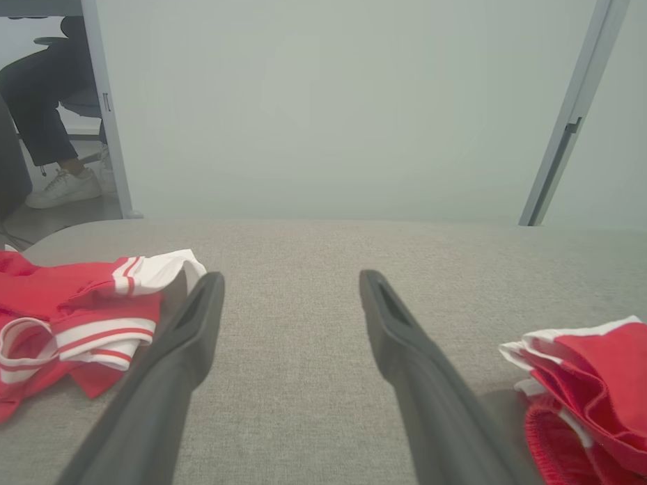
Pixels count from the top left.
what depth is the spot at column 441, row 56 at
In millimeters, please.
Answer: 721 mm
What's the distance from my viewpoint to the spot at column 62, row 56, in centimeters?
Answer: 126.5 cm
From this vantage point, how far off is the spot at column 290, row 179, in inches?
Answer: 32.0 in
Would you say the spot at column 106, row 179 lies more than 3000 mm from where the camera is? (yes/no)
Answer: no
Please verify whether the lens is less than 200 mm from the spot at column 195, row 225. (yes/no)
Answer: no
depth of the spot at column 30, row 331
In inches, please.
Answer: 8.1 in
